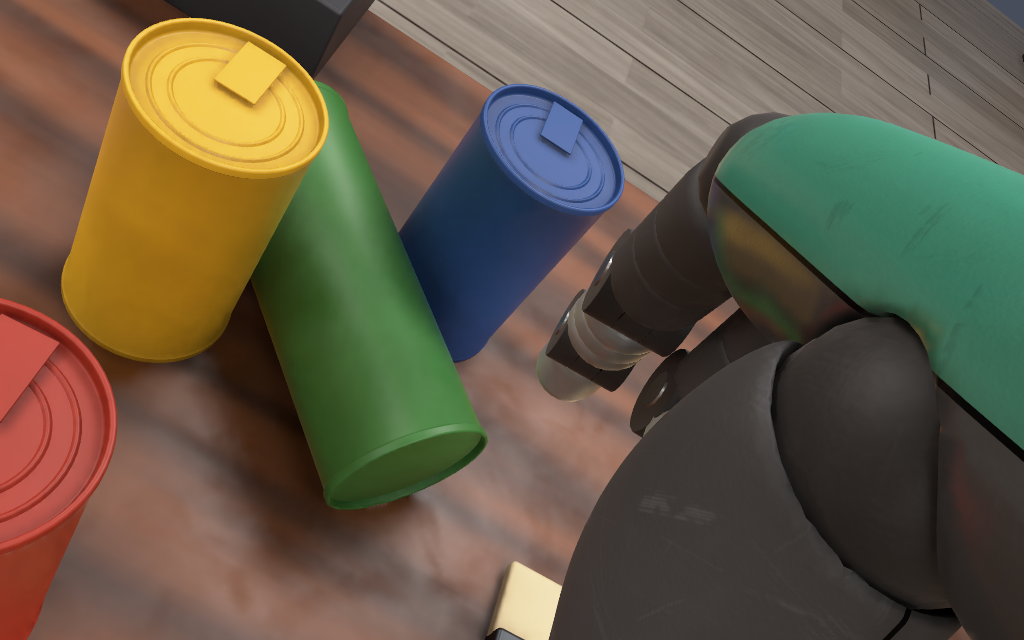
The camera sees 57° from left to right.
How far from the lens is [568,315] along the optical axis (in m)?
0.239

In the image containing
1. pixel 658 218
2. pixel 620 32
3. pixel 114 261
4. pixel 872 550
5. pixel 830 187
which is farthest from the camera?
pixel 620 32

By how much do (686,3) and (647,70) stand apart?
1.378 ft

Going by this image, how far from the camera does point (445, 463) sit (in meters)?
0.361

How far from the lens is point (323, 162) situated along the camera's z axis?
1.185 ft

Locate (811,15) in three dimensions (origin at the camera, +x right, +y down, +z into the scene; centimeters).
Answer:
(91.7, -93.2, 291.3)

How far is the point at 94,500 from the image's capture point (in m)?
0.310

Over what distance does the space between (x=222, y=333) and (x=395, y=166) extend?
0.141 metres

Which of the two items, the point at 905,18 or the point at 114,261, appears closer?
the point at 114,261

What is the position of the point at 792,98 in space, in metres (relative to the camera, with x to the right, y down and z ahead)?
(0.745, -0.588, 2.528)

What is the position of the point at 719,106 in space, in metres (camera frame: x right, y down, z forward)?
(0.502, -0.516, 2.301)

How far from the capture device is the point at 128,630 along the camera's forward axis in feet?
0.965

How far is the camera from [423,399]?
324 millimetres

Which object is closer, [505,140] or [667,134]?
[505,140]

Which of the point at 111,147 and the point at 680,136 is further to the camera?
the point at 680,136

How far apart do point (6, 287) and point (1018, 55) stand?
4.207 metres

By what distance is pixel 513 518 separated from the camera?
1.279 ft

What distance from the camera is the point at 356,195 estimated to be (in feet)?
1.182

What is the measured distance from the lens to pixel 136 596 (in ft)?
0.987

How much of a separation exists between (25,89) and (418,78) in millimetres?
200

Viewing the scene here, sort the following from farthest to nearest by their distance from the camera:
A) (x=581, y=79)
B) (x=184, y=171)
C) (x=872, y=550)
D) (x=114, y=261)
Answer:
(x=581, y=79) > (x=114, y=261) > (x=184, y=171) > (x=872, y=550)

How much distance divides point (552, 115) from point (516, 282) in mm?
66

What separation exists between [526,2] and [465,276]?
1.875 meters
